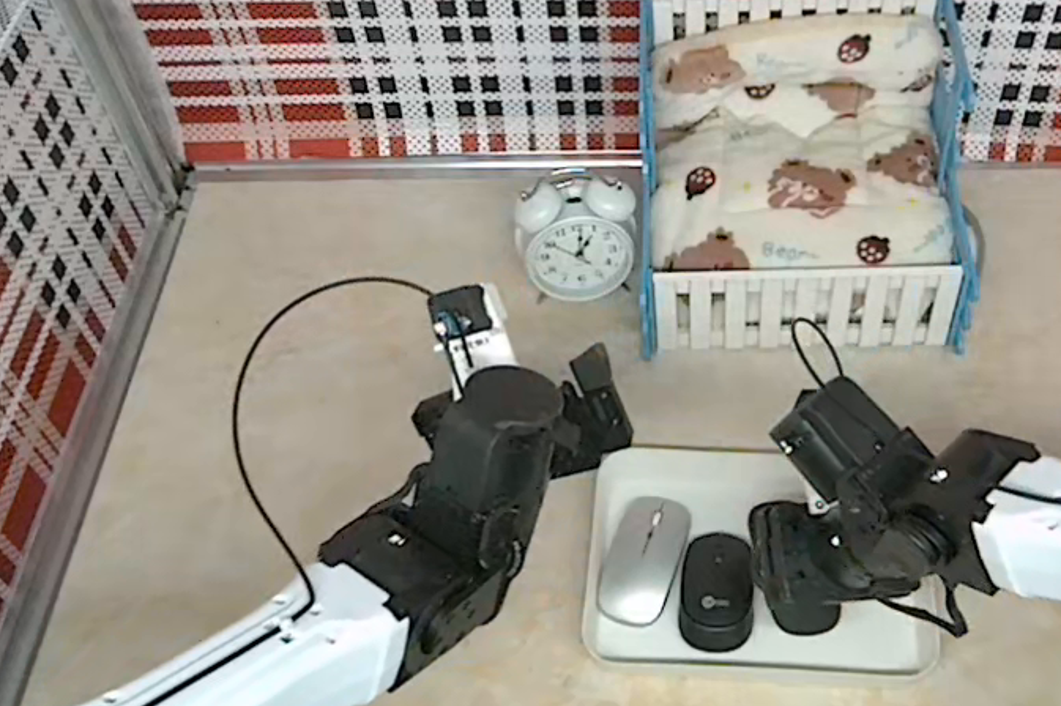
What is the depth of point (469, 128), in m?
1.275
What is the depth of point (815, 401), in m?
0.695
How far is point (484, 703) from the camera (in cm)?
87.8
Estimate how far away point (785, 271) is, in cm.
104.0
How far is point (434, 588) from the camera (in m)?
0.603
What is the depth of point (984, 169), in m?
1.280
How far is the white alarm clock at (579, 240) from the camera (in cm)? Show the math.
True size ≈ 11.0 cm
Edge pixels: (519, 240), (639, 240)
Size in the image = 639 - 519 = 120 px
Focal length ≈ 1150 px
Distance from the camera = focal length · true size / size in the image = 1150 · 11.0 / 120 = 105.4 cm
